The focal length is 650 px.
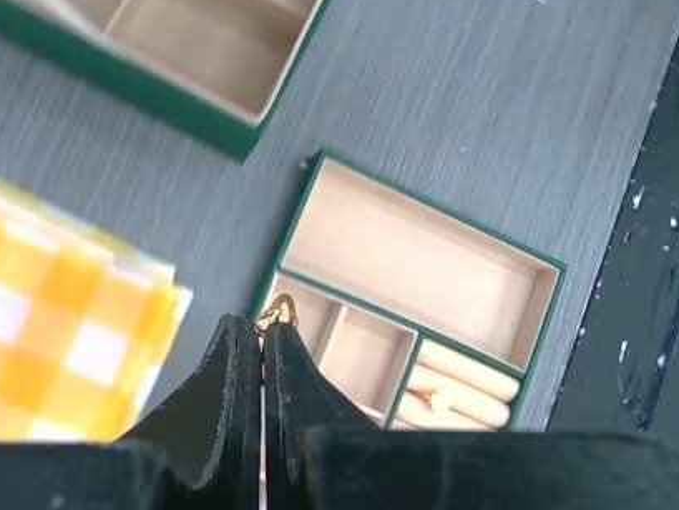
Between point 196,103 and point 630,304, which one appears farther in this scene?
point 630,304

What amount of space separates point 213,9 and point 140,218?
0.396 ft

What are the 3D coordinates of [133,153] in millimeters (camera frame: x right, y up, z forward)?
(-108, 53, 334)

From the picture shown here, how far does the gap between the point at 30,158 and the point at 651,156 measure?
368mm

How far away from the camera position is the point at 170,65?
33.8cm

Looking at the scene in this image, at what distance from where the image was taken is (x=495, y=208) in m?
0.392

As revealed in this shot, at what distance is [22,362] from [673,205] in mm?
392

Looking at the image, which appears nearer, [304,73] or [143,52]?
[143,52]

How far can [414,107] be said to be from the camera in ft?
1.252

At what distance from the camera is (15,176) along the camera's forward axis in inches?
12.42

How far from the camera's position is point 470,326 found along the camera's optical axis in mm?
376

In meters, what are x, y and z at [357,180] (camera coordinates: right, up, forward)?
(0.009, 0.040, 0.354)

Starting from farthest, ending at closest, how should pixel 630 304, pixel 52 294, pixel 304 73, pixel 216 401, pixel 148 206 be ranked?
pixel 630 304
pixel 304 73
pixel 148 206
pixel 52 294
pixel 216 401

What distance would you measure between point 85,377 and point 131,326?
1.30 inches

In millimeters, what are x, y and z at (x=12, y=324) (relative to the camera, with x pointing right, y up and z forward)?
(-159, -34, 304)

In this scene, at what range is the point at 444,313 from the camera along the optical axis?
1.222ft

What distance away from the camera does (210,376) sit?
10.3 centimetres

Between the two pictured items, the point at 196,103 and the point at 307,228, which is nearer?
the point at 196,103

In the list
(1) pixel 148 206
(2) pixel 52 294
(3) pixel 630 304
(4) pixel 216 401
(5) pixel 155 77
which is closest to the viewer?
(4) pixel 216 401

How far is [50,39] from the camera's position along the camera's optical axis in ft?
0.960

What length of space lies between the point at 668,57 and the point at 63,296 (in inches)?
15.61

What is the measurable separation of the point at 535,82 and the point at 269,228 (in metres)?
0.188

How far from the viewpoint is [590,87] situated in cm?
41.7
